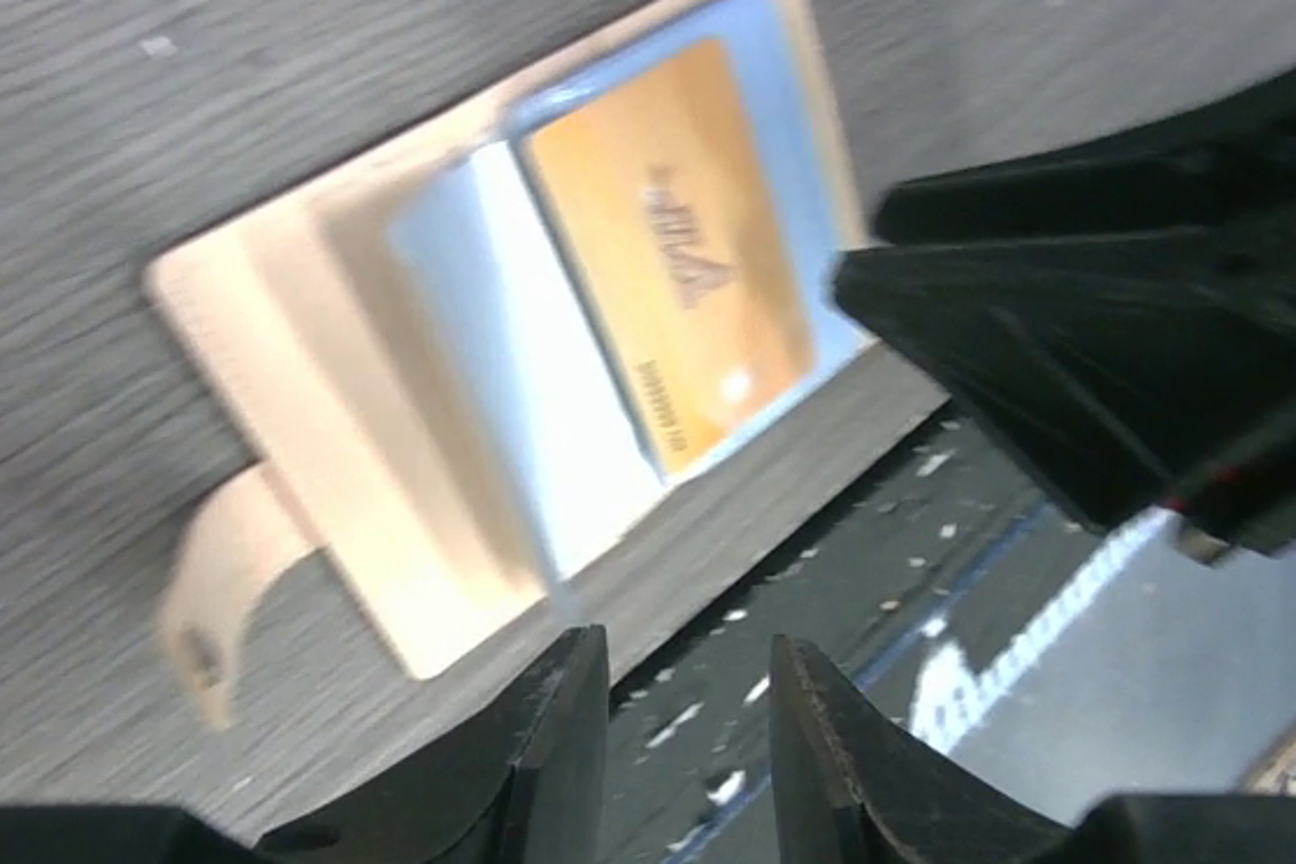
In the real world, the longest dimension of the gold-orange credit card at pixel 642,161 is about 84 millimeters.
The distance between the lens and the gold-orange credit card at pixel 642,161 is 215 millimeters.
